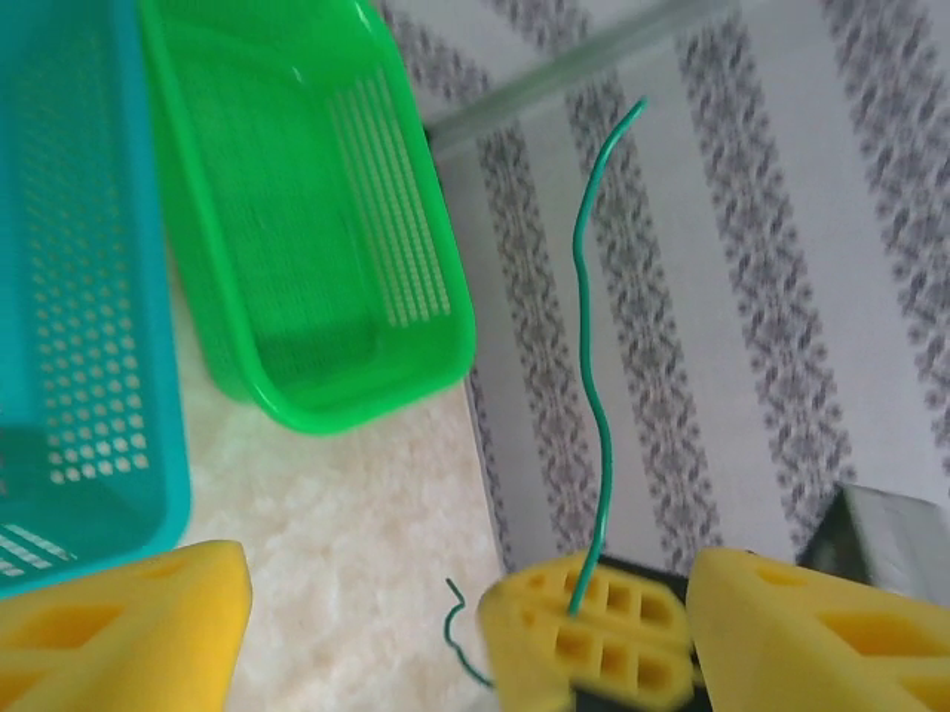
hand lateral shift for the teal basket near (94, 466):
Left: 206 millimetres
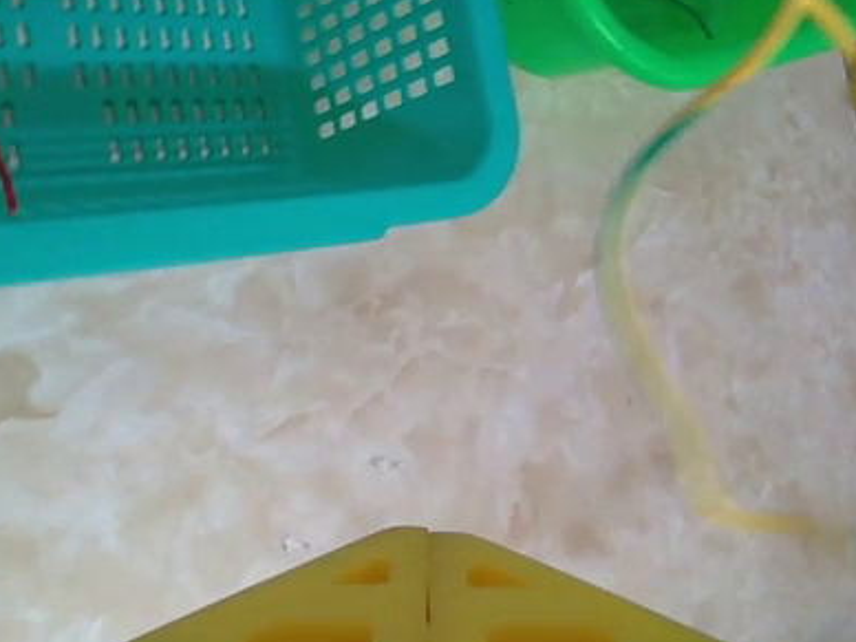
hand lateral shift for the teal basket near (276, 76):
Left: 65 millimetres
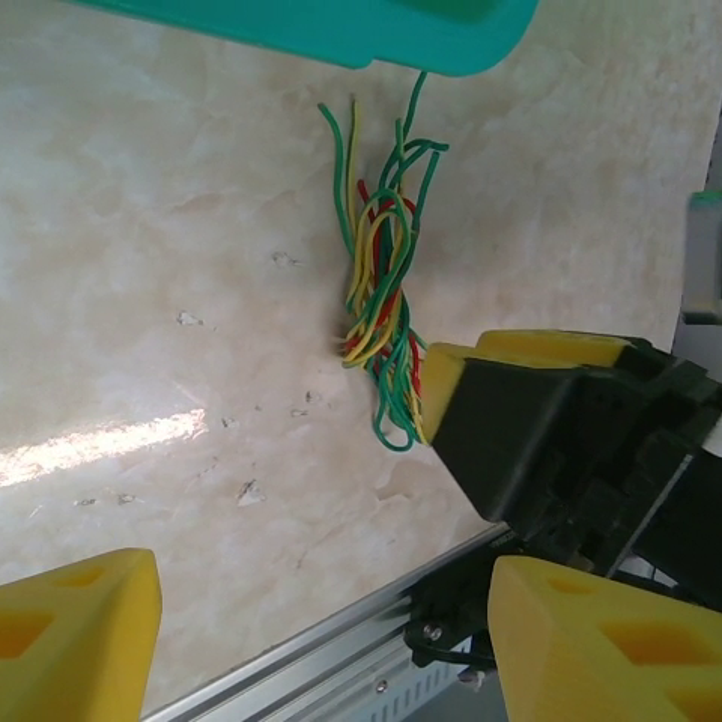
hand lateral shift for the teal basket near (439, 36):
Right: 29 millimetres
